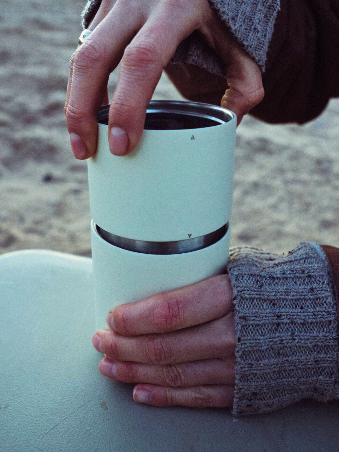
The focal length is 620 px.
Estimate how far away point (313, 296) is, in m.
0.345
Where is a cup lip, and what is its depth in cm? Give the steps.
Pixel: (182, 109)
Edge pixels: (101, 108), (235, 115)
Apparent span = sqrt((235 - 101)^2 + (115 - 108)^2) = 134 px
Physical span: about 7.7 cm
Depth = focal length * physical span / apparent span = 620 * 7.7 / 134 = 35.6 cm
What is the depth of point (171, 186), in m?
0.312
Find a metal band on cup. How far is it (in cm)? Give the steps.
Pixel: (163, 245)
Edge pixels: (104, 239), (224, 235)
Apparent span = sqrt((224 - 104)^2 + (239 - 235)^2) = 120 px
Physical span: about 6.4 cm
Depth = focal length * physical span / apparent span = 620 * 6.4 / 120 = 33.1 cm
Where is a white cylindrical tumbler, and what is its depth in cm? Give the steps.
Pixel: (162, 204)
Edge pixels: (106, 327), (202, 104)
Apparent span = sqrt((202 - 106)^2 + (327 - 104)^2) = 243 px
Physical span: about 12.6 cm
Depth = focal length * physical span / apparent span = 620 * 12.6 / 243 = 32.1 cm
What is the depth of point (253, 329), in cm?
33.6
